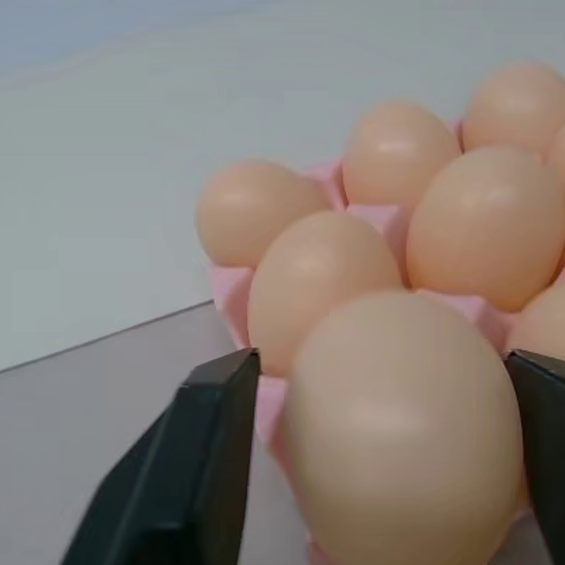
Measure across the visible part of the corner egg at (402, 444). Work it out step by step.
Actual size ≈ 4.1 cm
Edges: (281, 456), (520, 433)
Size in the image = √((520 - 281)² + (456 - 433)²) = 240 px
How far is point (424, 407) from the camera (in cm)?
8.3
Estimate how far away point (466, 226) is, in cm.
13.4
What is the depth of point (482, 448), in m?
0.083
